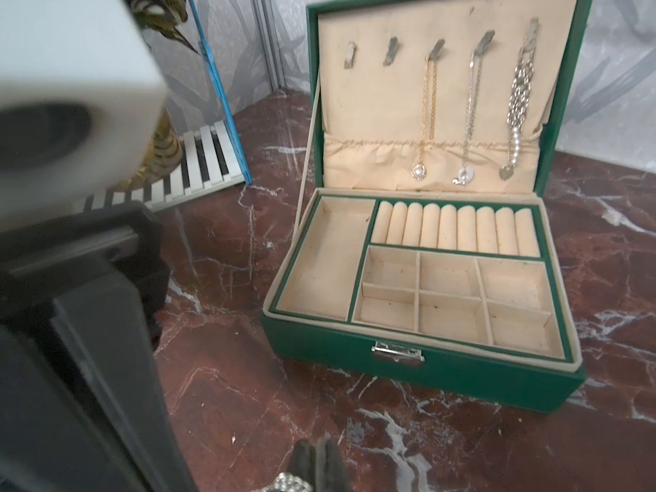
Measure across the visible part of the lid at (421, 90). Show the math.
True size ≈ 22.7 cm
Endpoints: (320, 90), (568, 90)
Apparent size = 568 - 320 = 248 px
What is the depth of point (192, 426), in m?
0.28
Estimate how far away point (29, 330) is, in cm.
8.2
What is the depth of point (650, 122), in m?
0.40
